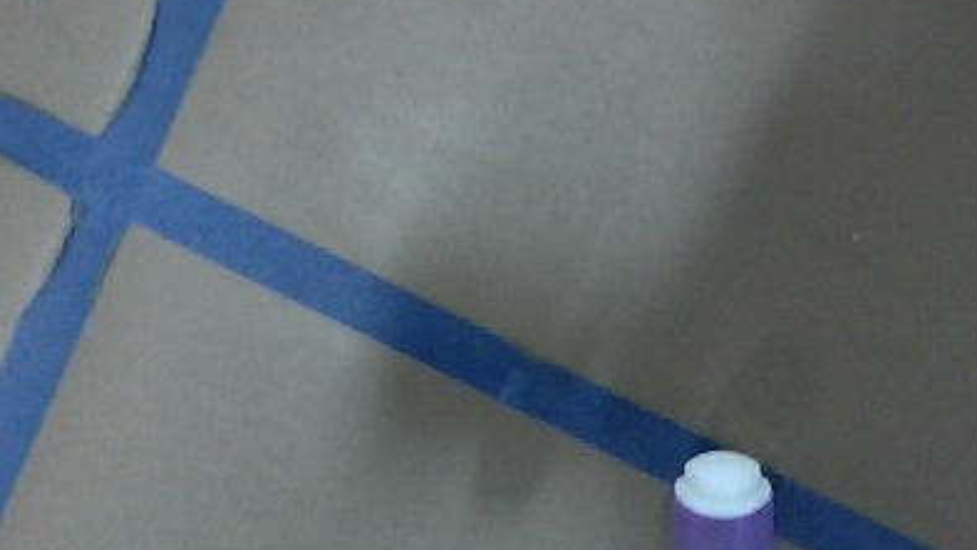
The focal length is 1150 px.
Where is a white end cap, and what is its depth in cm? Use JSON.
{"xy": [720, 486], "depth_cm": 18.2}
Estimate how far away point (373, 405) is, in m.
0.19
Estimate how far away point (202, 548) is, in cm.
19.4
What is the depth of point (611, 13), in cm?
17.7
